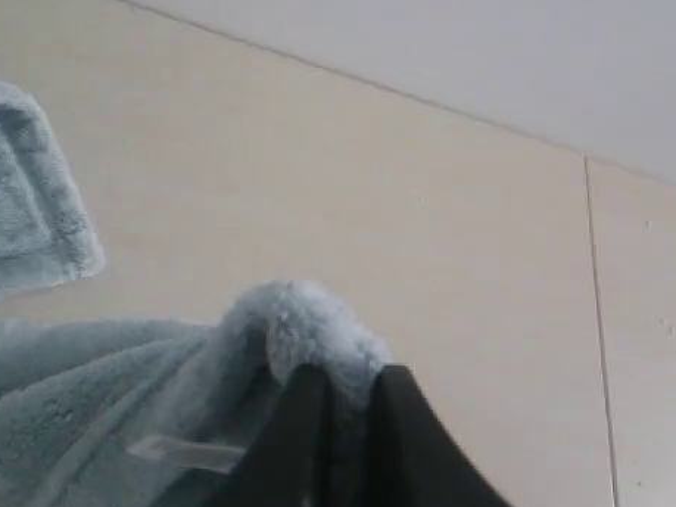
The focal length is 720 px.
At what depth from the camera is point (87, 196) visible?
408 millimetres

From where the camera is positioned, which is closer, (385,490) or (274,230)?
(385,490)

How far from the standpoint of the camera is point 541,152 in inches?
22.29

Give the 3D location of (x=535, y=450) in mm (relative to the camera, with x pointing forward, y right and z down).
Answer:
(462, 124, 124)

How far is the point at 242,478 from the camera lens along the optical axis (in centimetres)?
8.5

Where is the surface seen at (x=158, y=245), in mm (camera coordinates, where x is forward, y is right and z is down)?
(413, -101, -5)

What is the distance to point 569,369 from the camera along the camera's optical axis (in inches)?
19.56

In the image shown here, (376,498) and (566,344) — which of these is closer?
(376,498)

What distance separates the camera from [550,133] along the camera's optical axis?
22.12 inches

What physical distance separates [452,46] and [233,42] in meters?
0.148

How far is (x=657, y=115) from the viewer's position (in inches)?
20.53

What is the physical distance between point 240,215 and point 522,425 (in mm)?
221

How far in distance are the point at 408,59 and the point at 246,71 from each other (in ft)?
0.362

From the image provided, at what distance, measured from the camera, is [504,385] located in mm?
472

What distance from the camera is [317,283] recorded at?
44.5 centimetres

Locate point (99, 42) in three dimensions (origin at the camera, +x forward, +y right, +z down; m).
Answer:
(0.450, -0.147, -0.131)

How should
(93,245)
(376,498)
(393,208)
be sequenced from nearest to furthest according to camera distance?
1. (376,498)
2. (93,245)
3. (393,208)

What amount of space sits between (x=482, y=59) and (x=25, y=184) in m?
0.292

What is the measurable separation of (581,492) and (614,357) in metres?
0.103

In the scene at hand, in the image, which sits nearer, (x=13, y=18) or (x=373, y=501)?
(x=373, y=501)

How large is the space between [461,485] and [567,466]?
16.60 inches

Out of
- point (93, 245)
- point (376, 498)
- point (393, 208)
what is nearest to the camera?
point (376, 498)

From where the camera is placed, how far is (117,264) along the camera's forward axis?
1.311 ft
